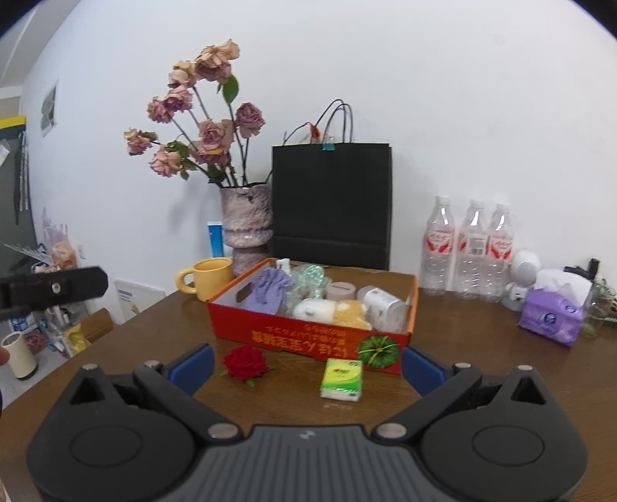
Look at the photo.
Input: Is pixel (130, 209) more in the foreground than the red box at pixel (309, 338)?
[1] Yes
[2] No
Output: 2
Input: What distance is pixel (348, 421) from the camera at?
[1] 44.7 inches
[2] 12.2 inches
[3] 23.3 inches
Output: 2
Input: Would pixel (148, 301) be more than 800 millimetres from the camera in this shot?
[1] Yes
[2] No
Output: 1
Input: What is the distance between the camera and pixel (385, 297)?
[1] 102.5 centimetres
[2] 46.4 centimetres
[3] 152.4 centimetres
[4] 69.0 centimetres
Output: 2
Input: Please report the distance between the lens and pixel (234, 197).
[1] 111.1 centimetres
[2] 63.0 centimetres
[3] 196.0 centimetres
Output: 2
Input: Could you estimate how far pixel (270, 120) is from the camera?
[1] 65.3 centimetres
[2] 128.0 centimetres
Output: 1
